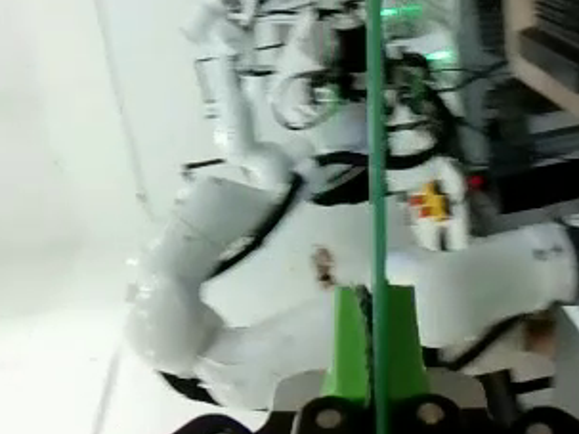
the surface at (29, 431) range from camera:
379.2 cm
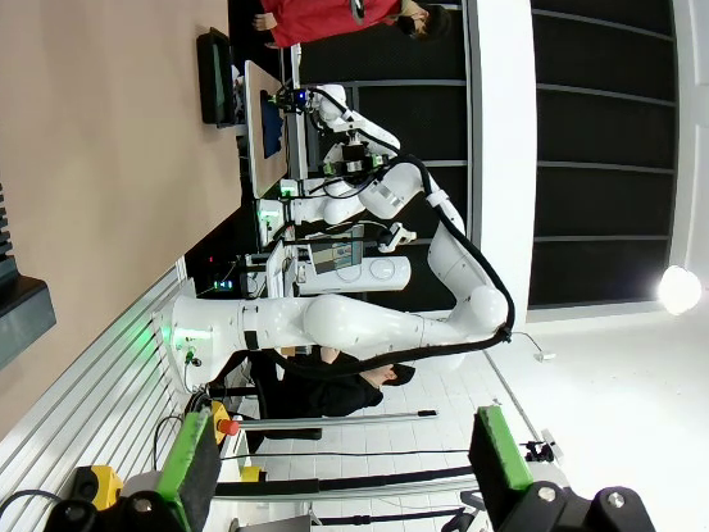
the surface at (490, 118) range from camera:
455.8 cm
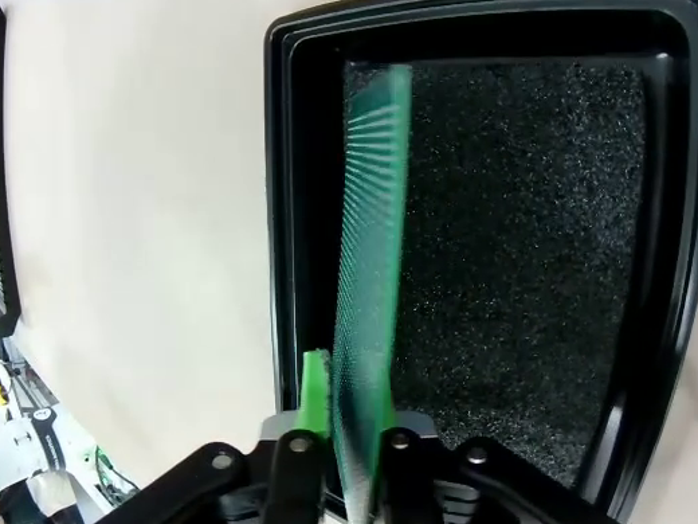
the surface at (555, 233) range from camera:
12.9 cm
